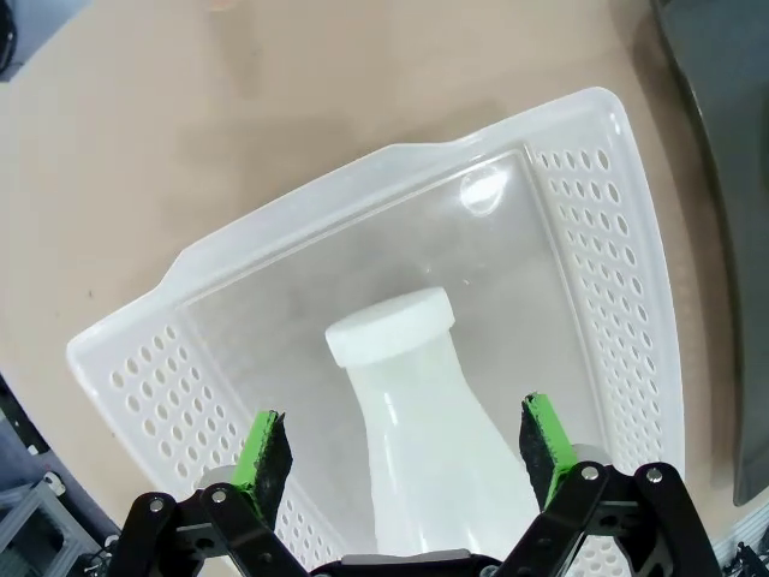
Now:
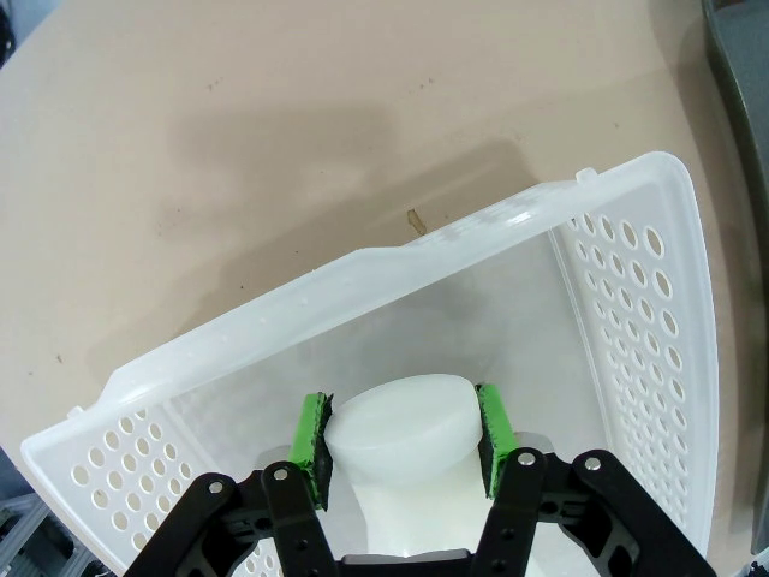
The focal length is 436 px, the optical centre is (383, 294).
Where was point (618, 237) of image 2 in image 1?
[578, 165]
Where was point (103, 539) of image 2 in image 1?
[134, 443]
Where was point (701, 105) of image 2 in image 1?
[655, 78]
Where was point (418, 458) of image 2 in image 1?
[425, 343]
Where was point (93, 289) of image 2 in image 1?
[131, 226]
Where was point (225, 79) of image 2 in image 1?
[264, 48]
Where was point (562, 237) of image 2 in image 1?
[537, 177]
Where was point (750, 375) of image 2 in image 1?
[715, 318]
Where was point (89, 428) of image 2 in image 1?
[145, 313]
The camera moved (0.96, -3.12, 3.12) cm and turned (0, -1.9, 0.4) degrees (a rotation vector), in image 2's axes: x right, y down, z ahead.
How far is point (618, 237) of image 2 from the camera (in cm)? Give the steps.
Match in image 1: (578, 165)
Lens distortion: too large to triangulate
Depth by eye ≈ 10.6 cm
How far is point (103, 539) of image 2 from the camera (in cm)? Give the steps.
Match in image 1: (134, 443)
Lens distortion: too large to triangulate
Depth by eye ≈ 11.8 cm
